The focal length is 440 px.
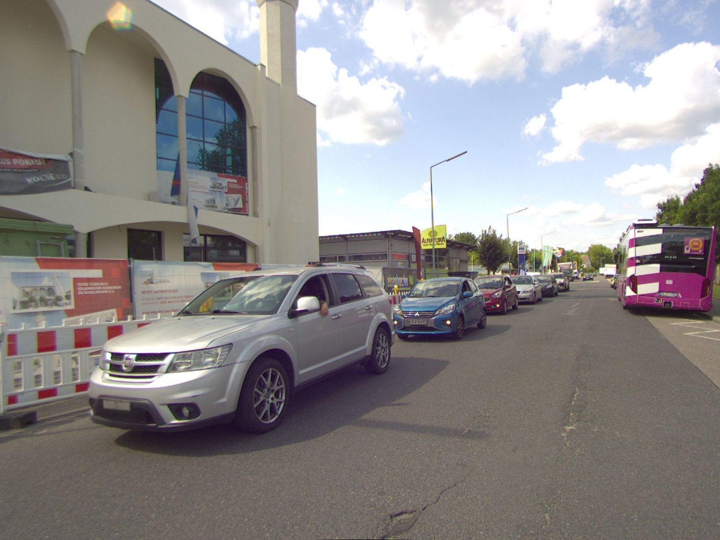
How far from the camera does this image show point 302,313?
5.20m

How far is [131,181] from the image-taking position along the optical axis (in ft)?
59.5

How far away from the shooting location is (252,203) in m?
21.9

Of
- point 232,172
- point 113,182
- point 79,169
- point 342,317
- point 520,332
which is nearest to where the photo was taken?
point 342,317

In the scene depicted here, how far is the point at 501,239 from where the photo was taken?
50472mm

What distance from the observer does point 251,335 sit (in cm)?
434

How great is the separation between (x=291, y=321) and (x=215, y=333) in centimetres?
105

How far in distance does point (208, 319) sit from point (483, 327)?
29.3 feet

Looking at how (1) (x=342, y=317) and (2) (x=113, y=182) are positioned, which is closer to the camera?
(1) (x=342, y=317)

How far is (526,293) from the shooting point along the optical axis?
71.5ft

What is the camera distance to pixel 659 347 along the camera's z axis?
27.8 ft

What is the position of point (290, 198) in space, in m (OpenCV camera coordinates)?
(-3.83, -3.75, 24.36)

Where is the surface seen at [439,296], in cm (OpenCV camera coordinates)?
(192, 61, 1057)

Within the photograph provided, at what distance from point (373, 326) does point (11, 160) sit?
1268 centimetres

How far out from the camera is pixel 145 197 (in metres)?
18.7

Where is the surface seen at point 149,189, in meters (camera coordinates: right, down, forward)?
(-8.80, -3.23, 18.68)

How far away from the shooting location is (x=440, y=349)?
28.2 ft

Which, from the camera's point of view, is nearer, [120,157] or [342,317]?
[342,317]

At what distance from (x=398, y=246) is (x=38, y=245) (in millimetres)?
29849

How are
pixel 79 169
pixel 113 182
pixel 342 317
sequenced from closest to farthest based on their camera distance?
pixel 342 317 < pixel 79 169 < pixel 113 182

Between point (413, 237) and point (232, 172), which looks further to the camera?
point (413, 237)

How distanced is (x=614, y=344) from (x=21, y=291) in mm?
10381

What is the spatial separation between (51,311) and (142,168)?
43.4 feet
